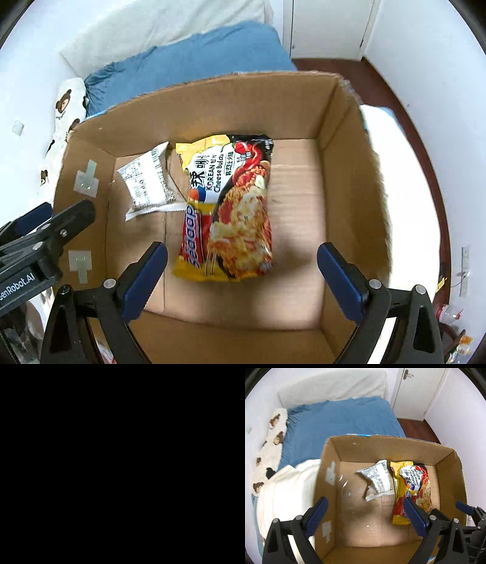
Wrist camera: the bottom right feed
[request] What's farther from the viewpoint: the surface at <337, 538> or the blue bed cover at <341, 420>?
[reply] The farther one is the blue bed cover at <341, 420>.
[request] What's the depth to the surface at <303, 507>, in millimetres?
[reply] The depth is 181 millimetres.
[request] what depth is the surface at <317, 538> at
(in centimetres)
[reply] Around 10.7 centimetres.
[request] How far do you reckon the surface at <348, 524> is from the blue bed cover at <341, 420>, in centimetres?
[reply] About 83.3 centimetres.
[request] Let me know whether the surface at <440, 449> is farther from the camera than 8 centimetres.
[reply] yes
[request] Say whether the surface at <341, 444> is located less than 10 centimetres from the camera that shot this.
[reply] no
